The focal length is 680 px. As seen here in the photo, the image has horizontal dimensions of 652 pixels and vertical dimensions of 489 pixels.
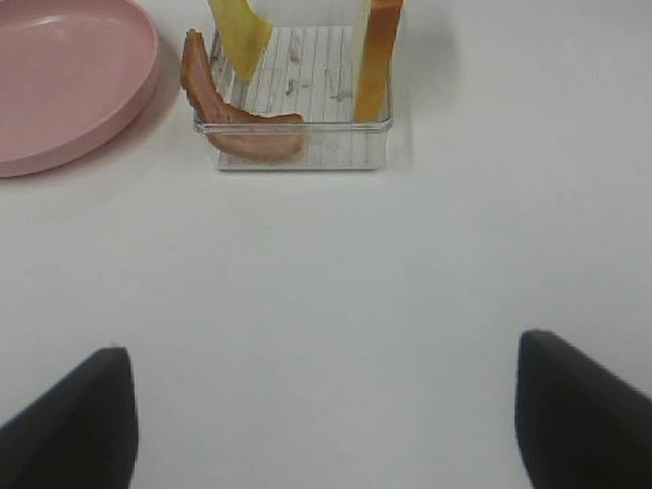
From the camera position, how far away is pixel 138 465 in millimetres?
356

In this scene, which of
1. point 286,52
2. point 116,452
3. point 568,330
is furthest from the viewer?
point 286,52

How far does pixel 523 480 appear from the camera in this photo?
34.3 centimetres

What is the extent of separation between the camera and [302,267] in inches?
16.75

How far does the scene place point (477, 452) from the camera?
35.2 cm

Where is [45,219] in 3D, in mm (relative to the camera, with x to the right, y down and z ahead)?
(-189, -17, 457)

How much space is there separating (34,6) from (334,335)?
0.41m

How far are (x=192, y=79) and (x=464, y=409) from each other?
260 mm

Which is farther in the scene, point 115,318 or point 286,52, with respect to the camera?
point 286,52

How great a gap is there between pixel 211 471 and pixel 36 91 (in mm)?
338

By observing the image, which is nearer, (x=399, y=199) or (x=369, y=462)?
(x=369, y=462)

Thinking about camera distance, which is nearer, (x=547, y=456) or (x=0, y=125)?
(x=547, y=456)

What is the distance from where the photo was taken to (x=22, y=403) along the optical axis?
378 mm

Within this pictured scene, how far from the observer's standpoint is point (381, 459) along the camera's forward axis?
352 mm

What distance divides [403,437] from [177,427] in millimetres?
119

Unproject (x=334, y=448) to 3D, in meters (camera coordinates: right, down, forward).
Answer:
(0.004, 0.105, 0.357)

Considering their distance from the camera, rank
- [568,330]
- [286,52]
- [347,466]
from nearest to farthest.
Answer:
[347,466], [568,330], [286,52]

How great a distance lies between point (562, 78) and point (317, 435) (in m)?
0.34

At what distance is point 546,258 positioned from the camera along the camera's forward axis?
42.3 centimetres

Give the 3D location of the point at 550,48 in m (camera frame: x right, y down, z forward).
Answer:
(0.180, -0.157, 0.544)

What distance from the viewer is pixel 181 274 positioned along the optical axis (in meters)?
0.43

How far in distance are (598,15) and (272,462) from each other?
1.470 feet

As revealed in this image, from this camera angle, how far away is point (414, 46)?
55.1 centimetres
